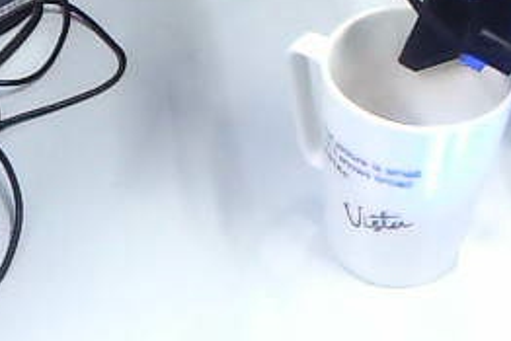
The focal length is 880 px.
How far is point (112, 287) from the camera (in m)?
0.463
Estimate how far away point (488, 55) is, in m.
0.355
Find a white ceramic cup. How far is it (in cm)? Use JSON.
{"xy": [402, 141], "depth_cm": 36.1}
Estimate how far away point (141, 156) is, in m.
0.526
